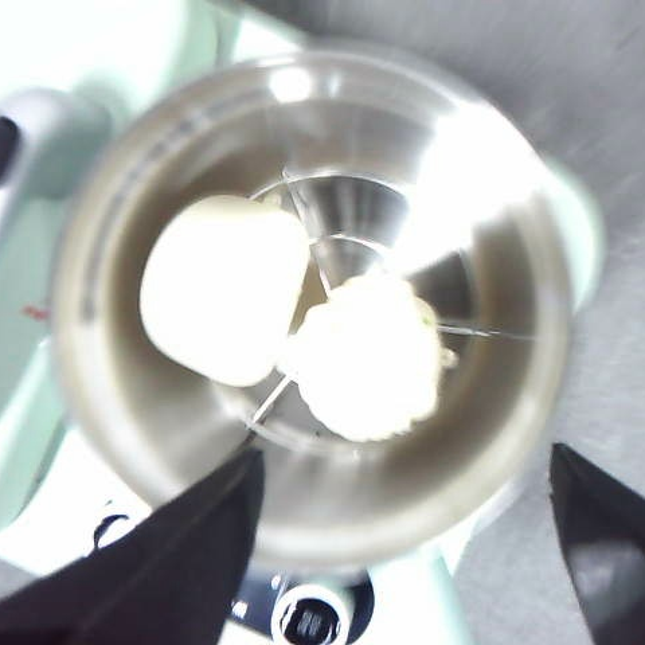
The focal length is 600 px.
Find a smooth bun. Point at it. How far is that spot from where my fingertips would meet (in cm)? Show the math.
Where the fingertips would meet: pixel (410, 466), depth ≈ 12.3 cm
Smooth bun: pixel (222, 288), depth ≈ 18.7 cm
Ahead = object depth - fingertip depth = 18.7 - 12.3 = 6.4 cm
Right of the fingertips ≈ -5.8 cm
Down from the fingertips ≈ -4.0 cm
Total distance = √(ahead² + right² + down²) = √(6.4² + (-5.8)² + (-4.0)²) = 9.5 cm
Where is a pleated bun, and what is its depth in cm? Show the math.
Location: (364, 354)
Opposite edges: (326, 302), (418, 421)
Size in pixels = √((418 - 326)² + (421 - 302)²) = 150 px
Real size ≈ 5.1 cm
Depth = focal length · real size / size in pixels = 600 · 5.1 / 150 = 20.4 cm
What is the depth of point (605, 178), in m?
0.311
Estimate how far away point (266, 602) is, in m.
0.266
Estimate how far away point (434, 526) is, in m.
0.180
